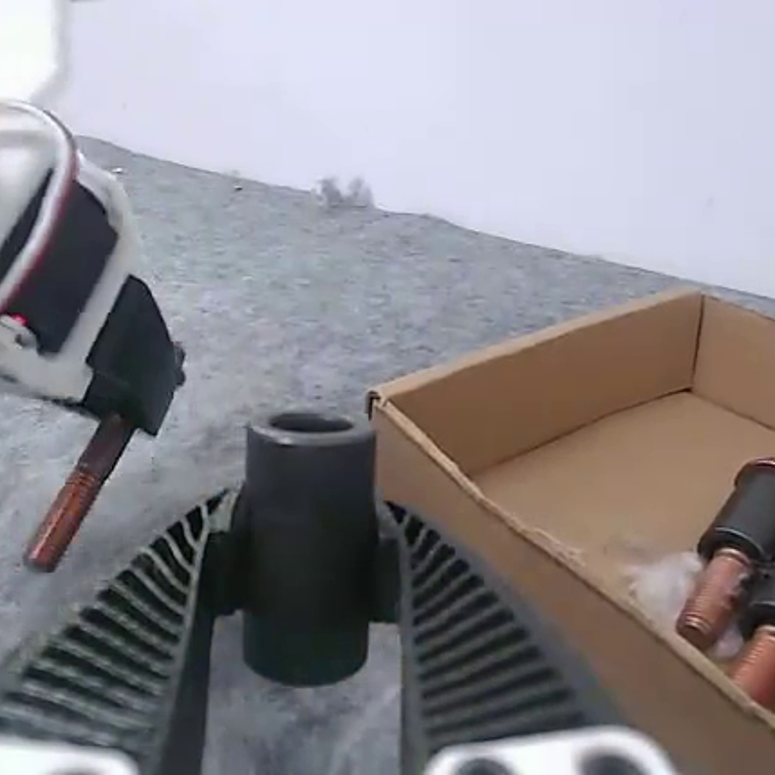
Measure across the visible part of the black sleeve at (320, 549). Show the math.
True span ≈ 2.0 cm
Endpoints: (237, 549), (376, 549)
Span in the image = 376 − 237 = 139 px
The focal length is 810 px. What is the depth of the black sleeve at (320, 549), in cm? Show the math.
Distance from the camera = focal length × true span / span in the image = 810 × 2.0 / 139 = 11.7 cm
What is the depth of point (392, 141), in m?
0.563
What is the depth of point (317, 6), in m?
0.560
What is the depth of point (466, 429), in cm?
25.9
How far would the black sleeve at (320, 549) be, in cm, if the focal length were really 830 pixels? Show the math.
Distance from the camera = focal length × true span / span in the image = 830 × 2.0 / 139 = 11.9 cm
